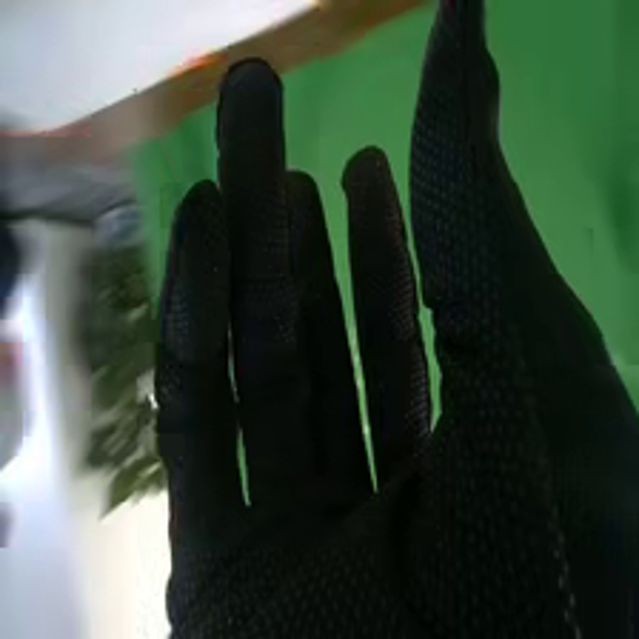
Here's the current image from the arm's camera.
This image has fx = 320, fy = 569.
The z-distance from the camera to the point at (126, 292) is 274.7 cm.
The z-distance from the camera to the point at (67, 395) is 252.3 cm.
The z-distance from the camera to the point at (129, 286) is 275.7 cm.
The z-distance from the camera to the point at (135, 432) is 275.0 cm.
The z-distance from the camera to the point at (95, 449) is 270.2 cm.
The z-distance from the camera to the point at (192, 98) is 32.5 cm.
